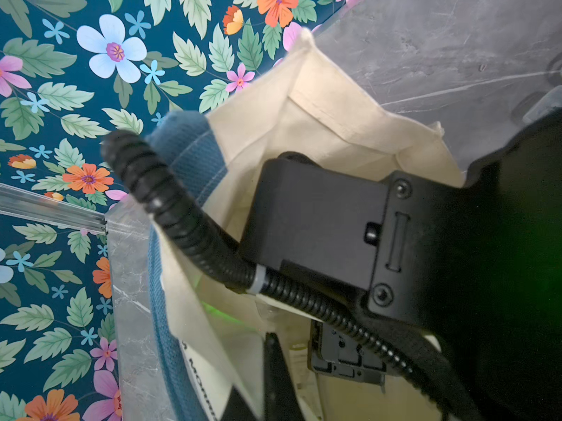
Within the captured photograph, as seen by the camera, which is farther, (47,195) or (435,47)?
(47,195)

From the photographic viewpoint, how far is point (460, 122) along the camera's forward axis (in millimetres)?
303

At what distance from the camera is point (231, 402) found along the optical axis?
2.40 inches

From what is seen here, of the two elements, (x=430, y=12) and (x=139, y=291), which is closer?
(x=430, y=12)

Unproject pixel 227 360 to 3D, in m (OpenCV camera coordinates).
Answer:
(-0.016, 0.042, 0.069)

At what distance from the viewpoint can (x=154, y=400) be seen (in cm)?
35.8

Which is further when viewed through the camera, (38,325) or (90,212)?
(90,212)

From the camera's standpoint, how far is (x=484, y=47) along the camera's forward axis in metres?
0.32

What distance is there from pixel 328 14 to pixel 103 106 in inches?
17.09

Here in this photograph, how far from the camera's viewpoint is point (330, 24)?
431 mm

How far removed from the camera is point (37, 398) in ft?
1.17

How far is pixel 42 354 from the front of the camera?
0.39 meters

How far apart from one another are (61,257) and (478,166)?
0.68m

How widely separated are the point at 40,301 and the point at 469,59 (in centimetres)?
78.8

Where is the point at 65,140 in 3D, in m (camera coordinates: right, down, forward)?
(-0.391, -0.118, 0.403)

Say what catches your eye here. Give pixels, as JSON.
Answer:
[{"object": "blue strap handle", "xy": [164, 327]}]

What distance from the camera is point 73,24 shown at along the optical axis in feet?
1.00
